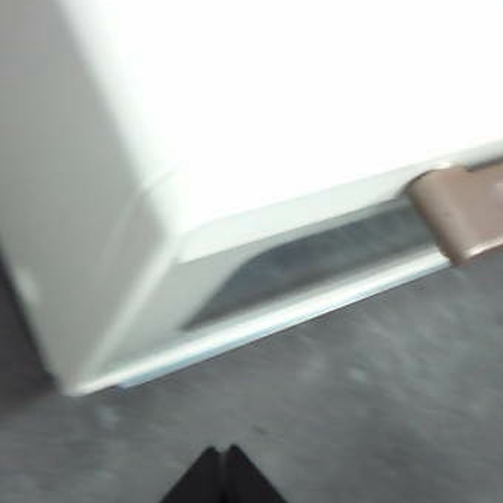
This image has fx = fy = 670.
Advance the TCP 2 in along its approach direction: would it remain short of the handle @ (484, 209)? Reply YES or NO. YES
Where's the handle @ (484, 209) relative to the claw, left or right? Right.
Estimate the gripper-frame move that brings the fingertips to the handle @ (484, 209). 2.8 in to the right, 1.2 in up and 3.2 in forward.
